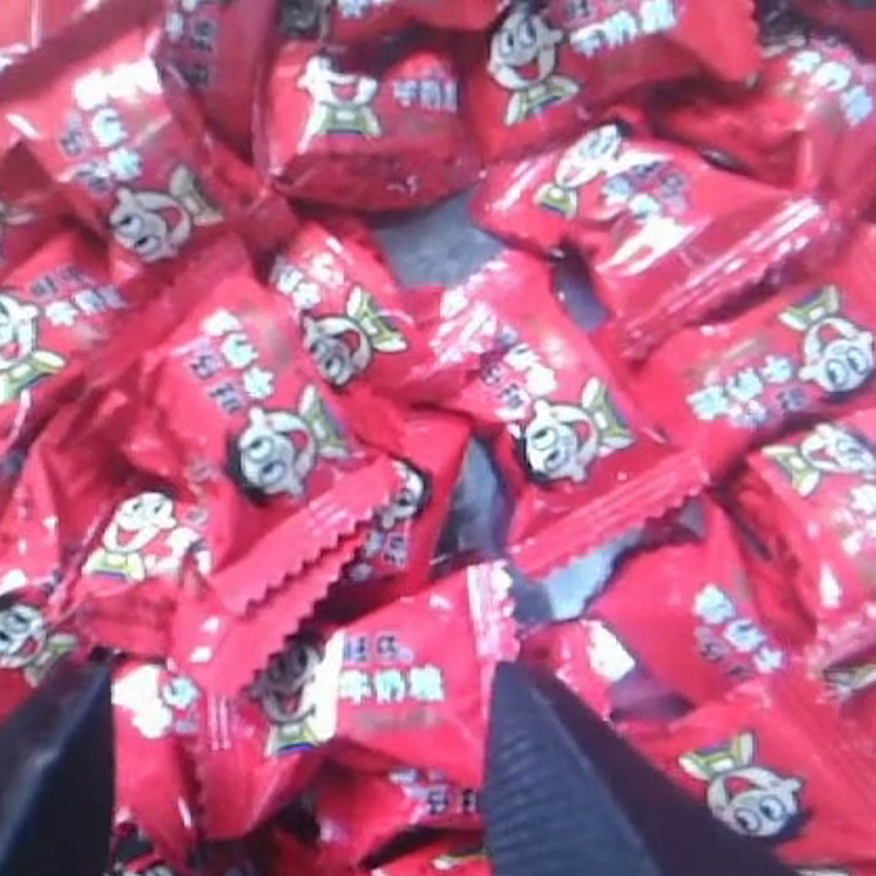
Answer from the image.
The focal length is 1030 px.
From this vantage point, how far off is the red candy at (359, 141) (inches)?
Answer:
Approximately 5.5 in.
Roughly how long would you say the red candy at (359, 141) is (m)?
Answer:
Approximately 0.030 m.
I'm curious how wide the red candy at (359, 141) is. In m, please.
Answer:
Approximately 0.019 m.
